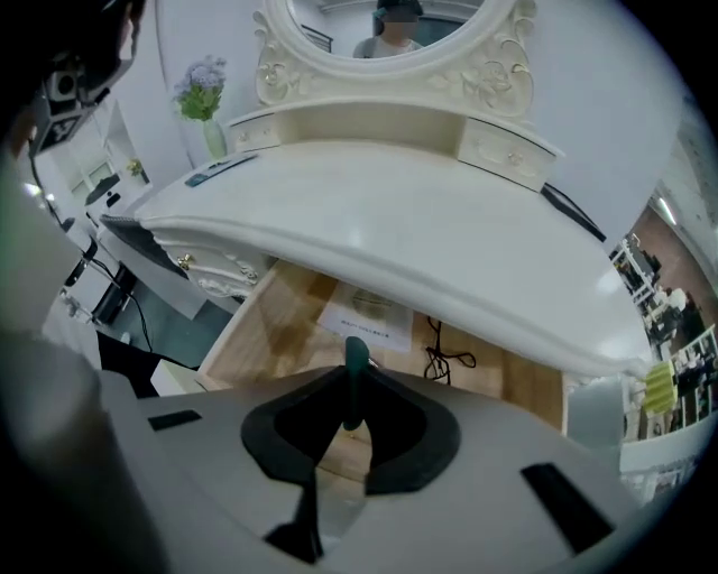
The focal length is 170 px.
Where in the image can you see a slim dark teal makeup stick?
(356,360)

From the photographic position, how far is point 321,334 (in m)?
0.193

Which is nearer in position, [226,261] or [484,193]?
[484,193]

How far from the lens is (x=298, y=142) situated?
12.32 inches

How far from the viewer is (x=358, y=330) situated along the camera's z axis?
0.194m

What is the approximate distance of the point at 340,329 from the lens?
196 millimetres

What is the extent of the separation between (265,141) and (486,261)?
19.36 inches

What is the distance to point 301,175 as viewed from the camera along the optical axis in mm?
164

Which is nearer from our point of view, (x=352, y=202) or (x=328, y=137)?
(x=352, y=202)

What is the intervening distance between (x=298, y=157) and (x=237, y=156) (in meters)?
0.222

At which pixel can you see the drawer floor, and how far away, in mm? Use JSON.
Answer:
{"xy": [275, 325], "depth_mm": 171}

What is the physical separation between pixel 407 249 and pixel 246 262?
0.189m

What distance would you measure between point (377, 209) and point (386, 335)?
0.136 meters

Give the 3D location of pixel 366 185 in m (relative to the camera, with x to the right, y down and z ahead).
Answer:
(0.004, -0.092, 0.145)

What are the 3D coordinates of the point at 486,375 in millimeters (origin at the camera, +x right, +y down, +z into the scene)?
(148, 109, 161)

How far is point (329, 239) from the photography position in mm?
97

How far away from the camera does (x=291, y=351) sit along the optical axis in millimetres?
181

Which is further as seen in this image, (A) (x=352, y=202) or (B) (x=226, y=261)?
(B) (x=226, y=261)

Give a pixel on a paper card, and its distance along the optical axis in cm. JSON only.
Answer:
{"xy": [370, 317], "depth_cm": 20.1}

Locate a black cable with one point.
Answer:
(439, 354)

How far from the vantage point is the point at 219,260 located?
0.203 metres
